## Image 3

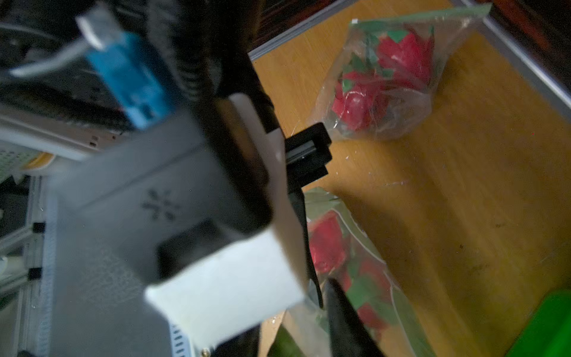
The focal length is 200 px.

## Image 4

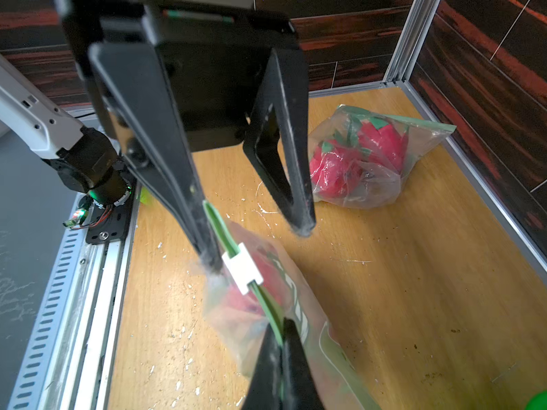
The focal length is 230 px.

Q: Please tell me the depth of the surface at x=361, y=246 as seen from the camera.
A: 42.2 cm
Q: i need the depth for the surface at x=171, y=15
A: 9.0 cm
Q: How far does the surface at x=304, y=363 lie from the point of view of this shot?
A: 7.2 cm
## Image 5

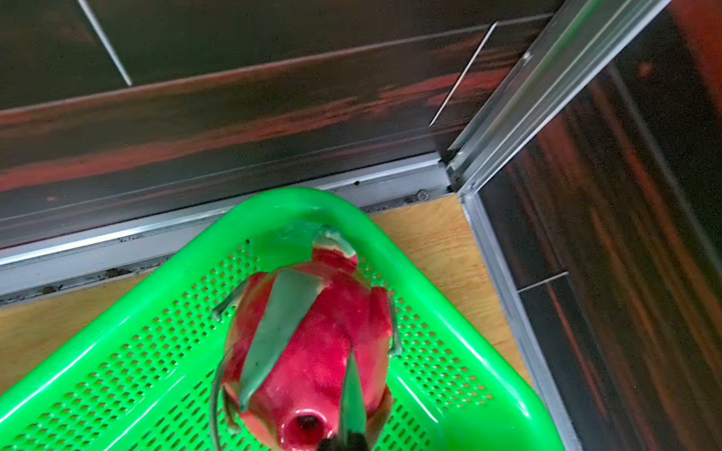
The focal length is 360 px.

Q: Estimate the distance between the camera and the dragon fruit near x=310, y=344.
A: 14.4 cm
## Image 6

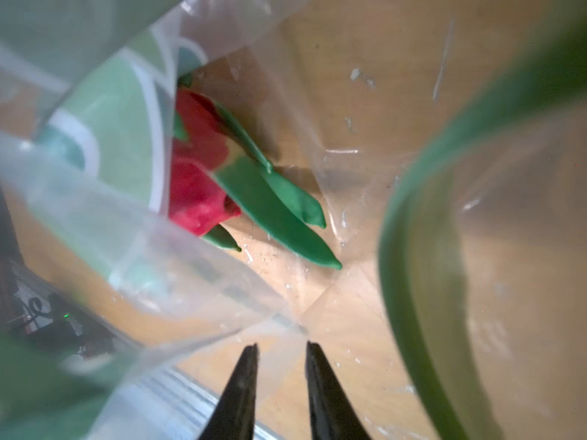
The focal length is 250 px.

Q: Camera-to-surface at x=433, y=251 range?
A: 14.5 cm
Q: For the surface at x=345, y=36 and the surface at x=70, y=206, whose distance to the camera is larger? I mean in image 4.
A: the surface at x=345, y=36
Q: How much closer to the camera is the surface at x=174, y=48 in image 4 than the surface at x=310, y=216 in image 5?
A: 14.3 cm
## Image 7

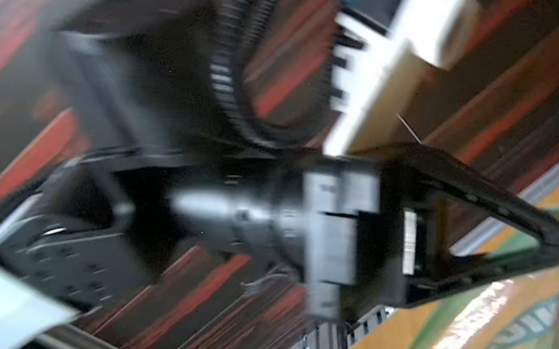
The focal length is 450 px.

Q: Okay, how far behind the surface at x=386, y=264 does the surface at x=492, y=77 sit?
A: 41.5 cm
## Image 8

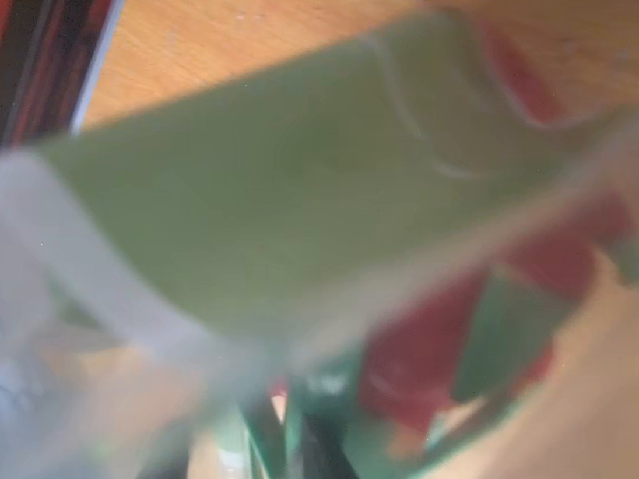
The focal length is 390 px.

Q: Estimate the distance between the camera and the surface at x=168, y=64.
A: 36.1 cm
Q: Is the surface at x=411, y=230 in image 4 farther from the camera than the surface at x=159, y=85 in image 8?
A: yes
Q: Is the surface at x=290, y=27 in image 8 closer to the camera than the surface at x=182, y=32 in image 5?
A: no
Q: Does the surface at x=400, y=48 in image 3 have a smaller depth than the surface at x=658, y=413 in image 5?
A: no
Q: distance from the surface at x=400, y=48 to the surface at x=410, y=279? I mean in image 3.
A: 37.3 cm
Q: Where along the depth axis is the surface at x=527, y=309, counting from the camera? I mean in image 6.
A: 13.4 cm
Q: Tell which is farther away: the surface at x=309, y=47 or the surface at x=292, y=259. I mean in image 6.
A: the surface at x=292, y=259
